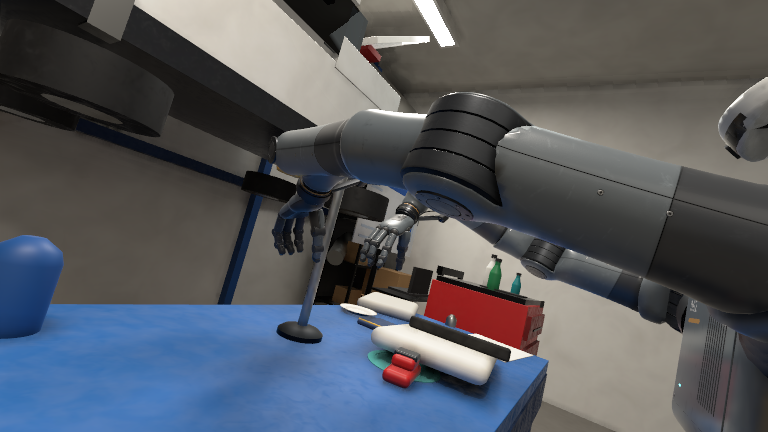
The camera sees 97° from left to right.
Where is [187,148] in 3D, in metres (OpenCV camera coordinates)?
(-1.621, -0.557, 2.807)

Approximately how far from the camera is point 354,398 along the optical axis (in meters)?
0.611

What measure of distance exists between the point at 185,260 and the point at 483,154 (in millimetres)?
3256

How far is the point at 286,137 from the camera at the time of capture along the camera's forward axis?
0.501m

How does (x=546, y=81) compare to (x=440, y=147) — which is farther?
(x=546, y=81)

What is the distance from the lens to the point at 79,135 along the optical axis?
2236 millimetres

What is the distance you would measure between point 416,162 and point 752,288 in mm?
224

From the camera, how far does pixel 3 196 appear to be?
200.0 centimetres

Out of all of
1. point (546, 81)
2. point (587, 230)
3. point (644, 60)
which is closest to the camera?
point (587, 230)

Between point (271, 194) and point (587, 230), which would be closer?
point (587, 230)

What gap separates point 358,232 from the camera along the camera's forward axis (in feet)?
9.533

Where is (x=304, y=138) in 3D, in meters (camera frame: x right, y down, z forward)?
(-0.103, -0.101, 0.441)

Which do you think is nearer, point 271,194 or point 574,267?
point 574,267

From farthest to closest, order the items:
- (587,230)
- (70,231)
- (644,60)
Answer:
(644,60)
(70,231)
(587,230)

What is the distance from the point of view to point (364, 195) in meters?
2.214

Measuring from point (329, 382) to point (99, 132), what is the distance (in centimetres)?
253.2

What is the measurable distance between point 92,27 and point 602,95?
435.7 centimetres

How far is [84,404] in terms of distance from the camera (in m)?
0.409

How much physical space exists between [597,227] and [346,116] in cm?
225.0

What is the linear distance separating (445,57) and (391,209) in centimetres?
207.6

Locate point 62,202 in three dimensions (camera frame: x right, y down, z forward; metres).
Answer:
(-2.097, -0.088, 2.219)

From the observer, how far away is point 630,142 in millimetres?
3538

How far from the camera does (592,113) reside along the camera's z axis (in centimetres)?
378.5
